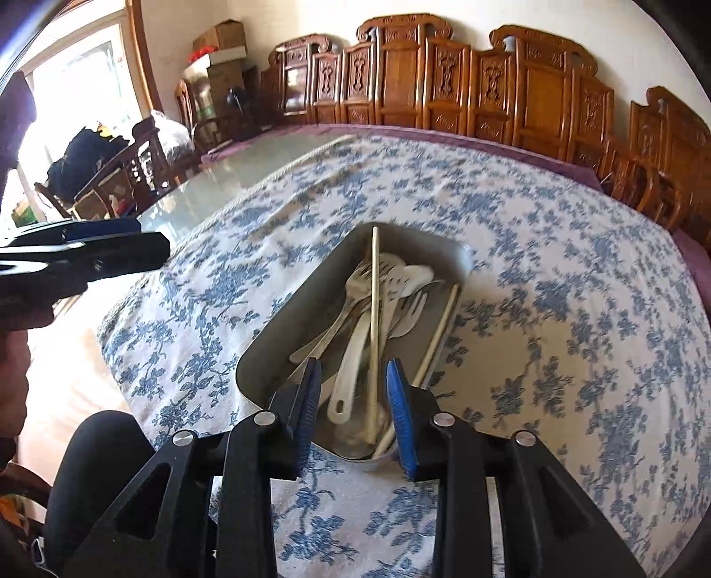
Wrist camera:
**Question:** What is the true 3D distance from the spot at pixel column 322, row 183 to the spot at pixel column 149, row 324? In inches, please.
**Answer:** Close to 14.8 in.

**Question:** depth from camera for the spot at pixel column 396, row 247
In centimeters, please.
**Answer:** Maybe 28.1 cm.

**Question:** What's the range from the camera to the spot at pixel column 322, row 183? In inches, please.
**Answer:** Somewhere near 18.6 in.

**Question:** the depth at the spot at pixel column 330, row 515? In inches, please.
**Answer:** Estimated at 5.9 in.

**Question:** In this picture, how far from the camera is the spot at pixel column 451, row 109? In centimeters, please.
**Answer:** Close to 100.5 cm.

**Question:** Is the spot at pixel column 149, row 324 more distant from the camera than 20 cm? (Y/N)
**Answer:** Y.

